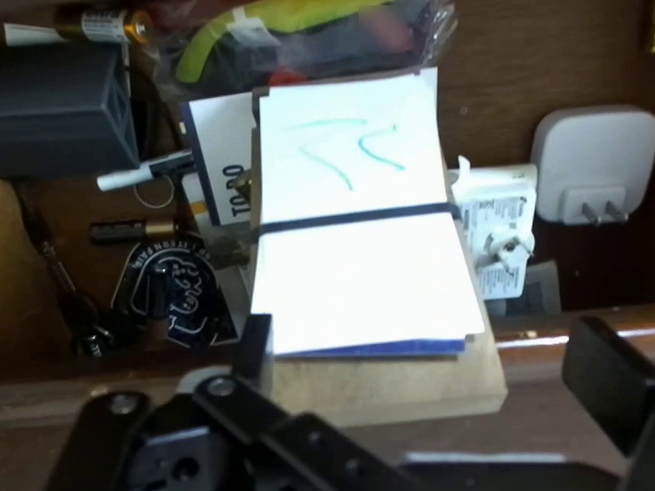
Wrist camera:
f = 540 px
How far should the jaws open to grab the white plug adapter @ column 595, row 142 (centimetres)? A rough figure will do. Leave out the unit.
6
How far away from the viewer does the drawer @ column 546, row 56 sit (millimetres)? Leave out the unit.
275
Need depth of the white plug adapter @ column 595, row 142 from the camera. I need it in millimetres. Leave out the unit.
275
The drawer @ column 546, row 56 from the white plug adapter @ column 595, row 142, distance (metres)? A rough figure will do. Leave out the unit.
0.05
